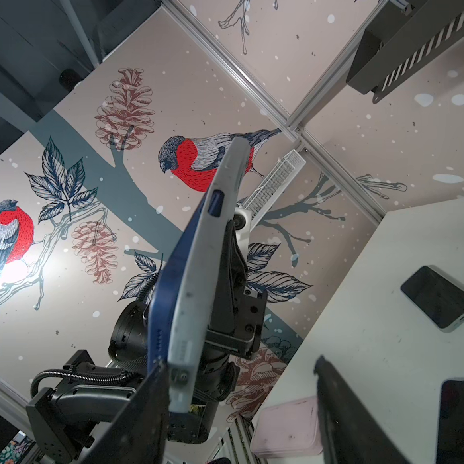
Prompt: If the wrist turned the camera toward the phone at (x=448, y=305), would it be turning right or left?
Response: right

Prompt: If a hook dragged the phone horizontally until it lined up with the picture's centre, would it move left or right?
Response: left

